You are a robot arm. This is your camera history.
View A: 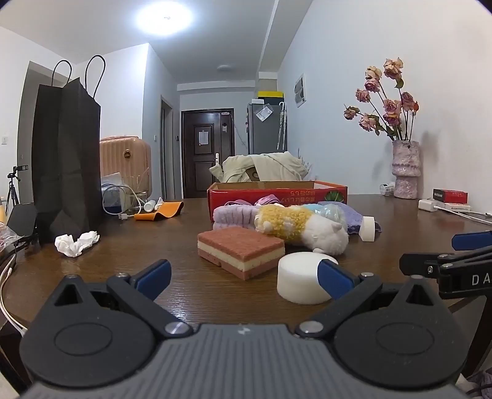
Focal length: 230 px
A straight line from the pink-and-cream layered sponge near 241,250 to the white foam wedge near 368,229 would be 9 inches long.
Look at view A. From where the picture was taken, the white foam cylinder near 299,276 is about 7 inches away.
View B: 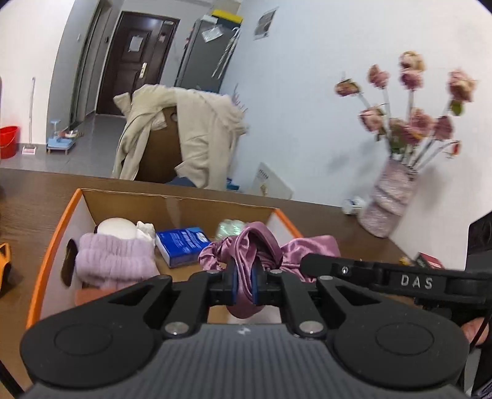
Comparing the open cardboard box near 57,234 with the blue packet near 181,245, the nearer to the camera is the open cardboard box.
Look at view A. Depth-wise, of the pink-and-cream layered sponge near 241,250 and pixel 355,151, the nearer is the pink-and-cream layered sponge near 241,250.
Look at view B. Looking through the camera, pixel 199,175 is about 39 inches away.
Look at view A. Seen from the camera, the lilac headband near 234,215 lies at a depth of 15 inches.
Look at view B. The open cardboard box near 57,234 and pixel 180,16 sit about 184 inches from each other.
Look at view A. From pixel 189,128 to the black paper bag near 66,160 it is 191 inches.
